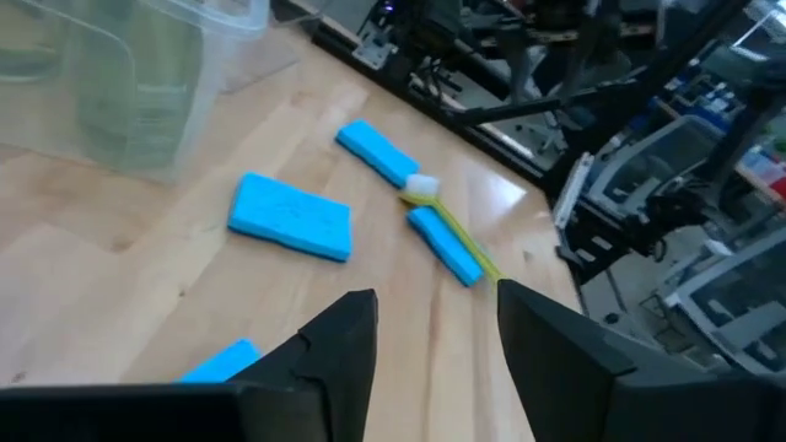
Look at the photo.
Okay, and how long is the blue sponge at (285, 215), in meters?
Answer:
Roughly 0.10 m at its longest.
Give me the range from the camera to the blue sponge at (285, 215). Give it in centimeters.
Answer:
Roughly 34 cm from the viewpoint.
